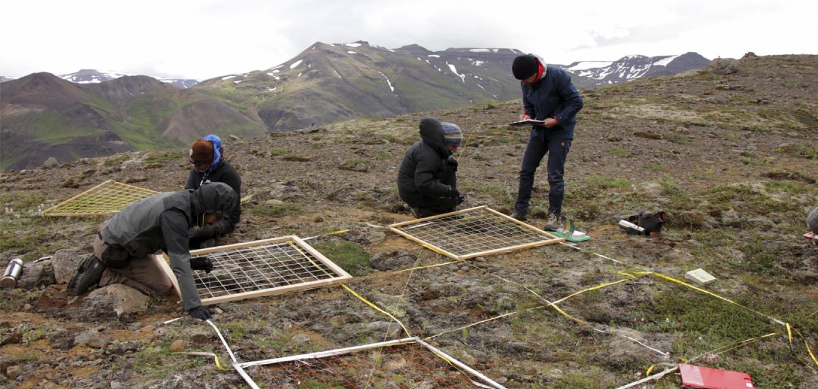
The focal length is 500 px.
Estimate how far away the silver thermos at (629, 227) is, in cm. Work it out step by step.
Edges: (617, 222), (645, 234)
True size across the view: about 39.3 cm
Size in pixels = sqrt((645 - 617)^2 + (234 - 222)^2) = 30 px
Depth = focal length * true size / size in pixels = 500 * 39.3 / 30 = 655.0 cm
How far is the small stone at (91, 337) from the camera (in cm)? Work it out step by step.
Edges: (74, 336), (108, 342)
True size across the view: about 25.4 cm
Size in pixels = sqrt((108 - 74)^2 + (342 - 336)^2) = 35 px
Depth = focal length * true size / size in pixels = 500 * 25.4 / 35 = 362.9 cm
